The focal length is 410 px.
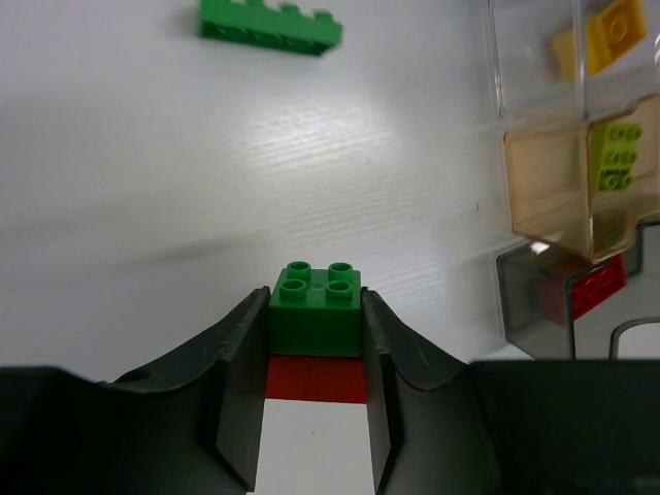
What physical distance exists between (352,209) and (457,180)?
75 millimetres

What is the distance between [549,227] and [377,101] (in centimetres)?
13.3

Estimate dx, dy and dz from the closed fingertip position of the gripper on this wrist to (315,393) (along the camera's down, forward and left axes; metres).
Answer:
(0.033, -0.006, 0.000)

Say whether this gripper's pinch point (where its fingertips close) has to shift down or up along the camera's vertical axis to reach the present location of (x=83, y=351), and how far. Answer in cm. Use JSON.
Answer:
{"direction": "down", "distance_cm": 3.5}

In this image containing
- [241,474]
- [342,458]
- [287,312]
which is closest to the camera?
[241,474]

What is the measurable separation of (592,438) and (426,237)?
23.8 centimetres

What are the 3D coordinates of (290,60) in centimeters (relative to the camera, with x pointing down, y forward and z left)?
(-9.8, 20.9, 2.3)

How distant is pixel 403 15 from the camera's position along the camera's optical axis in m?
0.22

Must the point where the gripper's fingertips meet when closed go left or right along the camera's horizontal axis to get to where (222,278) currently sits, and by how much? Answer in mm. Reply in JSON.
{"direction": "left", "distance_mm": 55}

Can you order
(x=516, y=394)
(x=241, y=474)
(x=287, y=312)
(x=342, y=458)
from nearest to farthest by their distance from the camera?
1. (x=516, y=394)
2. (x=241, y=474)
3. (x=287, y=312)
4. (x=342, y=458)

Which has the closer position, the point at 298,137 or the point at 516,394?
the point at 516,394

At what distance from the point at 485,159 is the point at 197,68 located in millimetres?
182

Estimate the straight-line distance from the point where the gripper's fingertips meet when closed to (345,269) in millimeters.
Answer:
16

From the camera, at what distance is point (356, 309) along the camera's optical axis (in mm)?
129

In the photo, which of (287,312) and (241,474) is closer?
(241,474)

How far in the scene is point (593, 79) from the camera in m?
0.28

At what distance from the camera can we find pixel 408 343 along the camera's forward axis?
0.09 meters

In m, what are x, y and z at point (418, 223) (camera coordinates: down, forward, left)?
(-0.016, 0.258, -0.054)

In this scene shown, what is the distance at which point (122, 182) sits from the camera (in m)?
0.20

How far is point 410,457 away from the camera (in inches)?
2.47

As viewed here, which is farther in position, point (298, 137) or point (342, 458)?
point (342, 458)

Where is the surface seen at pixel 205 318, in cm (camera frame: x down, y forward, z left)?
(3.9, 22.6, 7.2)

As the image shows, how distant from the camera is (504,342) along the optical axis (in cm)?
31.0

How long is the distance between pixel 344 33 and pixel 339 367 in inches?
6.84

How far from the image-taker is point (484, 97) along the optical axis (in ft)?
0.83

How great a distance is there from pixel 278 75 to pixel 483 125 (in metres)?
0.13

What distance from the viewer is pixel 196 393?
6.6 cm
